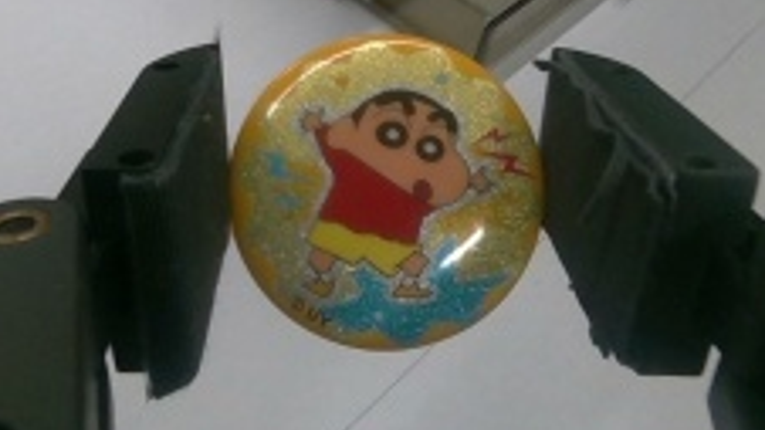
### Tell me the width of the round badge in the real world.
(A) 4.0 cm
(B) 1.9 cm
(A)

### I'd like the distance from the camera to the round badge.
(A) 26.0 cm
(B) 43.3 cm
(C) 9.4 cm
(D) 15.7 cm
(C)

